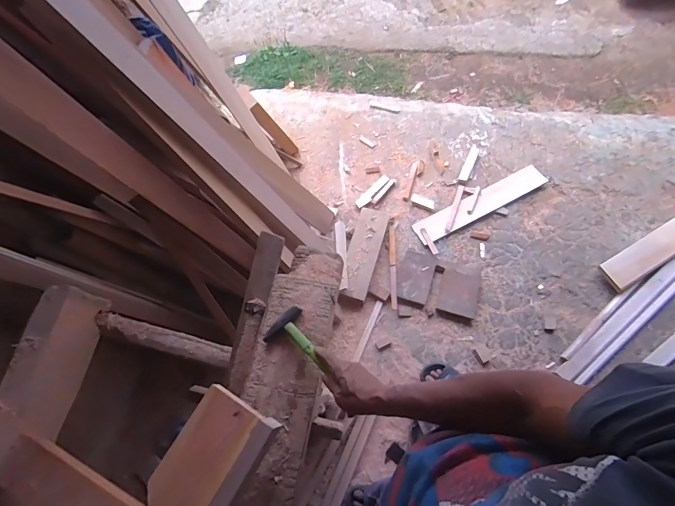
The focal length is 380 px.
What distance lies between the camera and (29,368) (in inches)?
29.15

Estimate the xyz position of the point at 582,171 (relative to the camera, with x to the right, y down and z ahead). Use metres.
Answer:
(1.054, -0.350, 1.577)

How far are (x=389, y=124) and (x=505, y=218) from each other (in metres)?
0.686

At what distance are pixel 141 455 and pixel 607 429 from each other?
144.6cm

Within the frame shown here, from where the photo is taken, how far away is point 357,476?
1227 mm

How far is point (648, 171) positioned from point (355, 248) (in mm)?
1288

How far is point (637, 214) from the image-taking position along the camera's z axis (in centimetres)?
149.6

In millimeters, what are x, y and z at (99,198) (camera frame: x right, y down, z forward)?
(-555, -128, 897)

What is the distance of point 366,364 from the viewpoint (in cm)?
137.1

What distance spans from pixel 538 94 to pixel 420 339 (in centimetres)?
140.5

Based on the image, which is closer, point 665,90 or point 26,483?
point 26,483

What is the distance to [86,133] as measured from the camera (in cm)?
73.9

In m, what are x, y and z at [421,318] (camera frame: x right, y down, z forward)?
(0.323, 0.252, 1.420)

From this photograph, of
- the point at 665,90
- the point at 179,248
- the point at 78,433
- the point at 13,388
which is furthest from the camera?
the point at 665,90

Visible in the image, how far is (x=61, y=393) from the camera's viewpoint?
76.4cm

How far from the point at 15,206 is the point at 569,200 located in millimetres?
1807

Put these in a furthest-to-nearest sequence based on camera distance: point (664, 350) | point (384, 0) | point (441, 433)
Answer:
point (384, 0)
point (664, 350)
point (441, 433)

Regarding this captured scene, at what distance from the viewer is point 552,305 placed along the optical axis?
1401mm

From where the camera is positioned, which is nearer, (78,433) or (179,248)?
(179,248)

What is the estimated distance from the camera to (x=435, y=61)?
2.000 metres

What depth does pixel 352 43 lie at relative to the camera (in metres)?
2.136

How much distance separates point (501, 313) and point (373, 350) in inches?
19.87

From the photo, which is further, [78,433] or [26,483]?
[78,433]
